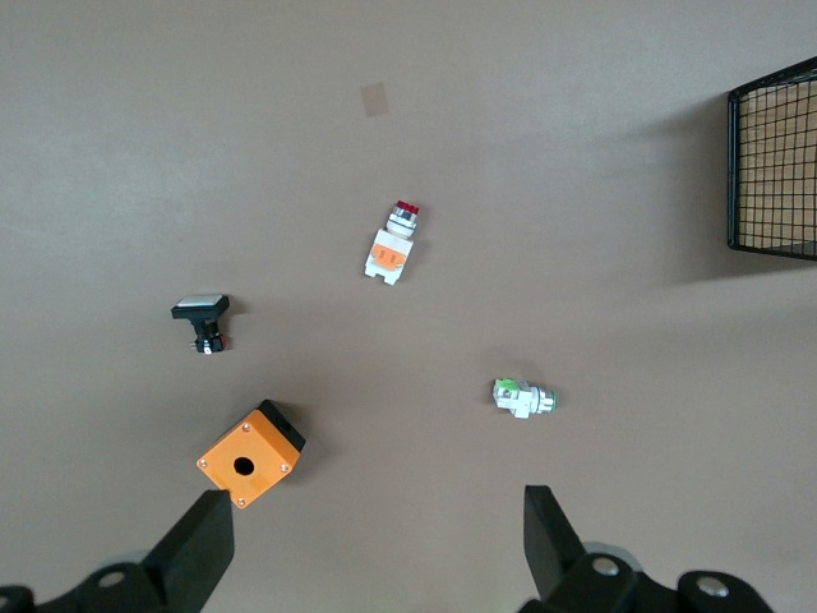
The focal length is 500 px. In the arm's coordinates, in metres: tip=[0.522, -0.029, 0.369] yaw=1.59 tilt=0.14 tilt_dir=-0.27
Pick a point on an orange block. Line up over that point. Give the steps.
Orange block: at (257, 454)
Where the gripper would land: (416, 291)
Gap right in the picture ≈ -0.165 m
Gap up in the picture ≈ -0.156 m
Picture right, in the arm's axes = (cos(yaw), sin(yaw)) = (cos(1.59), sin(1.59)) = (-0.019, 1.000)
Picture up, in the arm's axes = (-sin(yaw), cos(yaw)) = (-1.000, -0.019)
Move = gap right × picture right + gap up × picture up = -0.165 × (-0.019, 1.000) + (-0.156) × (-1.000, -0.019) = (0.159, -0.162) m
Target = tip + move = (0.522, -0.029) + (0.159, -0.162) = (0.681, -0.191) m
Length of the move = √(0.159² + (-0.162)²) = 0.227 m
Lined up before moving (within 0.02 m)? 0.227 ≥ 0.02, so no
